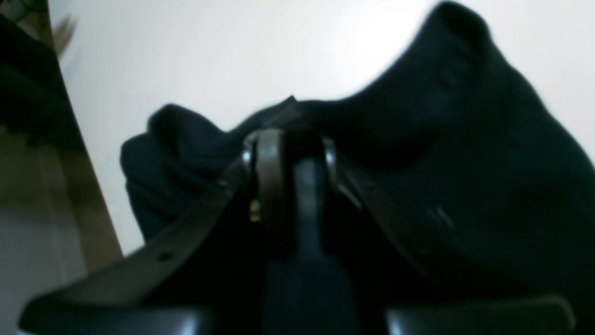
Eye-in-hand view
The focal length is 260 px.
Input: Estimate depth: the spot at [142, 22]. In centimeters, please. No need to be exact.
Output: 23 cm
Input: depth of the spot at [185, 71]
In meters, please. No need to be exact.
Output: 0.20 m
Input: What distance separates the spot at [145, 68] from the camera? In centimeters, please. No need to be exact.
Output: 21 cm
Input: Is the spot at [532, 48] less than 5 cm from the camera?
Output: nope
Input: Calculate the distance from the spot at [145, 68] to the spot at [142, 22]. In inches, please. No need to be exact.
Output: 2 in
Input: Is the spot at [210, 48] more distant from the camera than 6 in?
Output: yep
